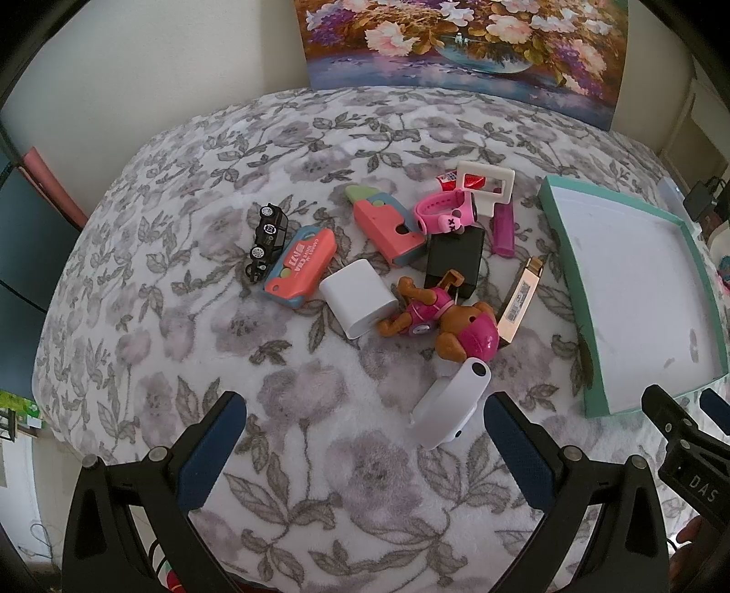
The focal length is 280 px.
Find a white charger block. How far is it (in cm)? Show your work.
Position in the image: (356, 293)
Opposite edges: (342, 268), (375, 323)
Size in the image = √((375 - 342)² + (323 - 268)²) = 64 px
Real size ≈ 4.6 cm
Distance from the camera = focal length · real size / size in the image = 280 · 4.6 / 64 = 20.1 cm
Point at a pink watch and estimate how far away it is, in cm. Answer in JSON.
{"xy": [439, 217], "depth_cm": 18.8}
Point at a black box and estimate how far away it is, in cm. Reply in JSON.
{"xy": [450, 250], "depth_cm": 19.6}
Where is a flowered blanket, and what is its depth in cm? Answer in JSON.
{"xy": [325, 499], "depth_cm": 16.2}
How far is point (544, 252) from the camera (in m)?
0.217
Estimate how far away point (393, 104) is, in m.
0.339
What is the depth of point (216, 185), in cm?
30.7
